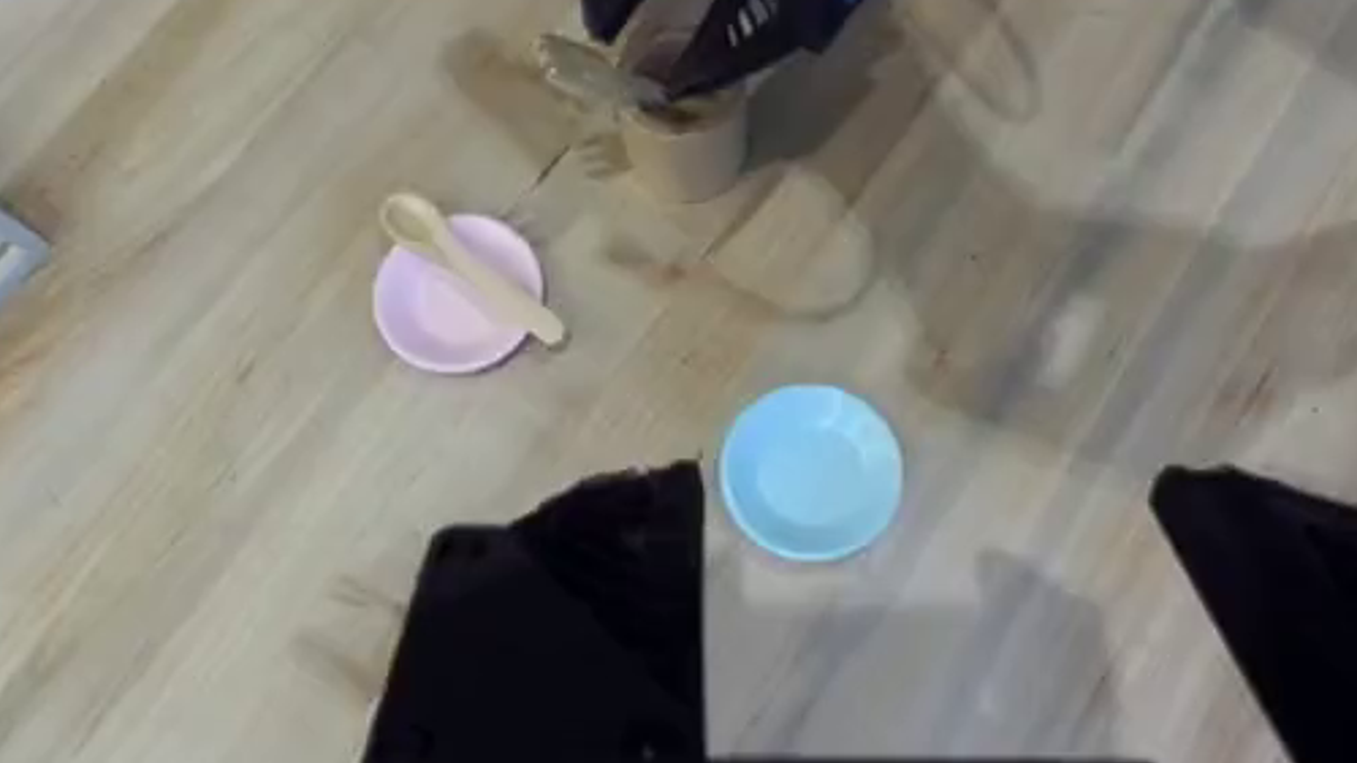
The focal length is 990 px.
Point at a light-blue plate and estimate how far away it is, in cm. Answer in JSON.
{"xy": [812, 449], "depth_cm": 43.9}
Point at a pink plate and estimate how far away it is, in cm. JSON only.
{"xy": [446, 338], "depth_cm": 46.2}
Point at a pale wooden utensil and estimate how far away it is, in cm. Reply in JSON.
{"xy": [416, 224], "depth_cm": 46.7}
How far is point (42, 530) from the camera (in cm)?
44.9
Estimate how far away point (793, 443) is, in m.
0.44
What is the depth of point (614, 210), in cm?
48.1
